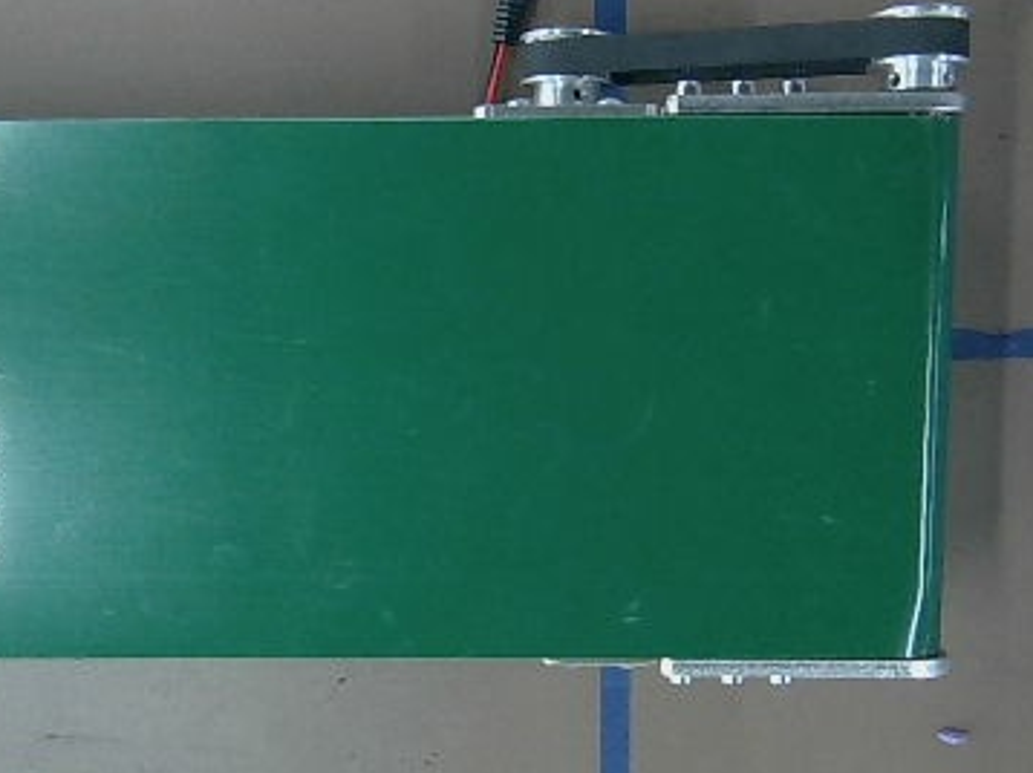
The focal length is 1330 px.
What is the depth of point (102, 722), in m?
0.455
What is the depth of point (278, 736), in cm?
45.4
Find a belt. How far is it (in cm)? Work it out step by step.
Pixel: (269, 379)
Edge pixels: (279, 122), (279, 656)
Size in pixels = 656 - 122 = 534 px
Physical size: about 14.9 cm
Distance from the camera = focal length * physical size / size in pixels = 1330 * 14.9 / 534 = 37.1 cm
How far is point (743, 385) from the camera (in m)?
0.371
